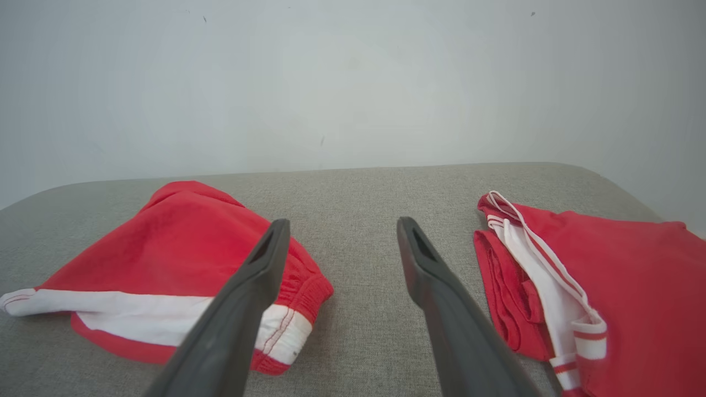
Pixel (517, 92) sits 48.3 cm from the camera.
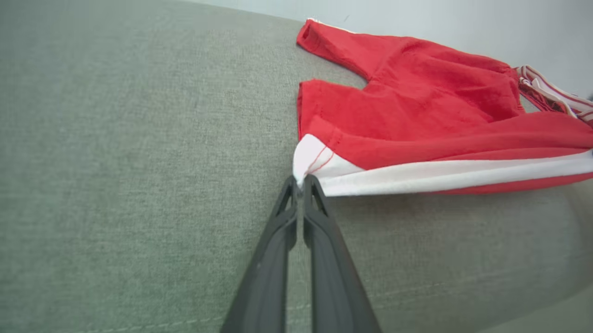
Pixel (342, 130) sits 17.7 cm from the camera.
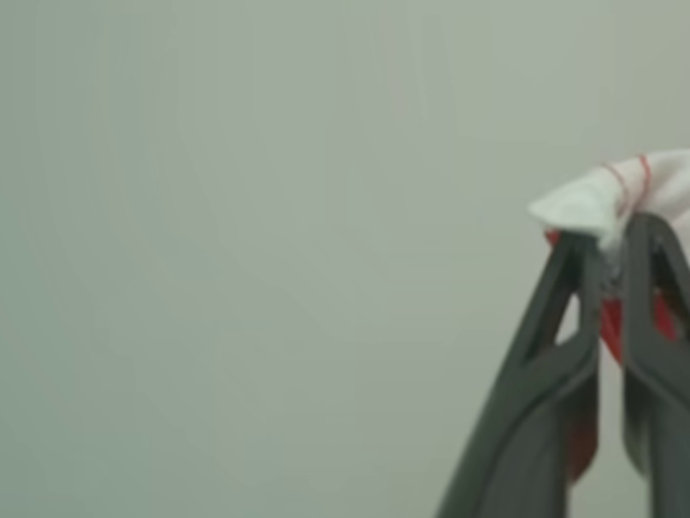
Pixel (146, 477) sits 50.5 cm from the camera.
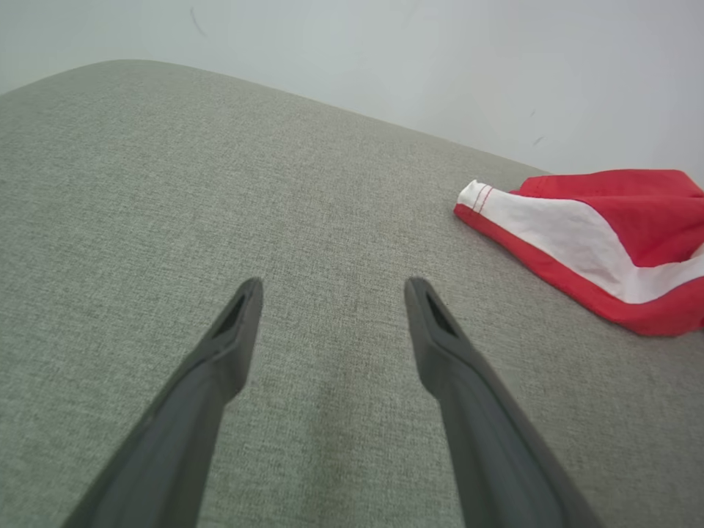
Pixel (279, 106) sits 33.3 cm from the camera.
